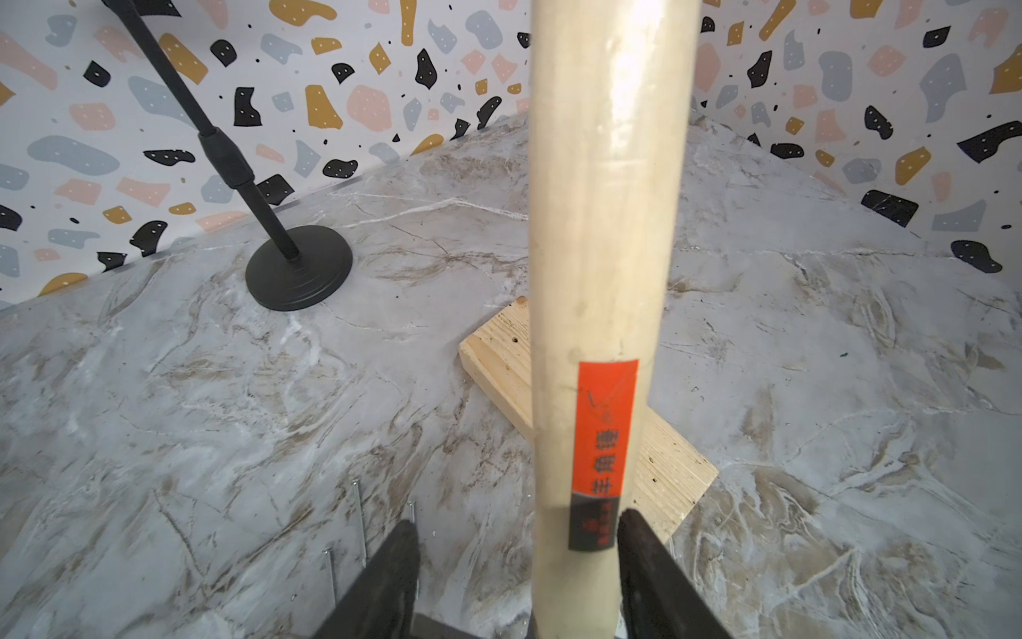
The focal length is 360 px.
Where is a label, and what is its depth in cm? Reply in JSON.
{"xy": [604, 400], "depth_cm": 8.7}
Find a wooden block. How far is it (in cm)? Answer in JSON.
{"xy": [676, 473], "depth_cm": 24.4}
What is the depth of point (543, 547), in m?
0.111
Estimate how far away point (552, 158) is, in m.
0.072
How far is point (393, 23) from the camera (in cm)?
44.9
